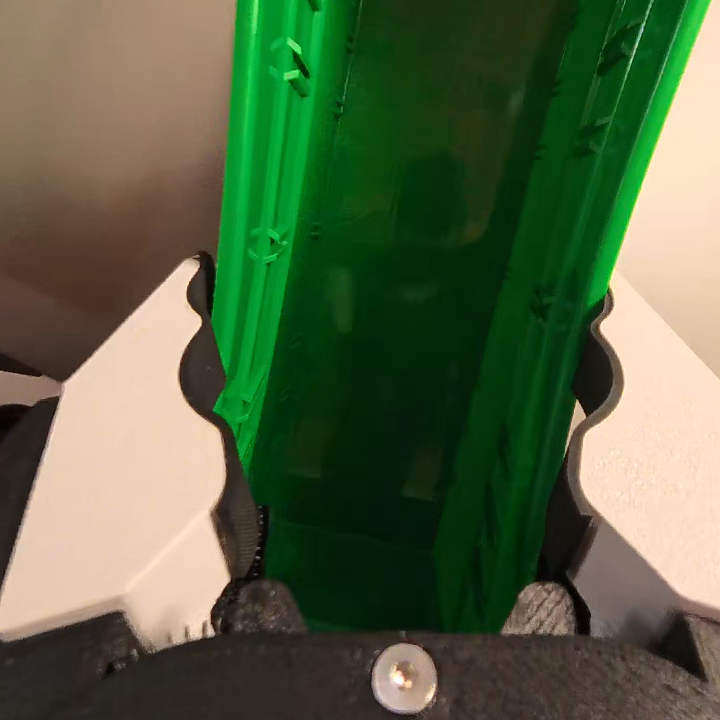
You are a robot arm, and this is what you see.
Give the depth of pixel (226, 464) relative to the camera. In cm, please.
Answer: 7.9 cm
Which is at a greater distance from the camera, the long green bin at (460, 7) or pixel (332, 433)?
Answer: pixel (332, 433)
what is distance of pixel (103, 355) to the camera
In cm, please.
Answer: 9.9 cm
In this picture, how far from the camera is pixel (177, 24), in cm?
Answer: 36.7 cm
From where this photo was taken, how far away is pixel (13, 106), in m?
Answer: 0.392 m
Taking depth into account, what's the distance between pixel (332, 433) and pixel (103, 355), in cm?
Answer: 14.0 cm
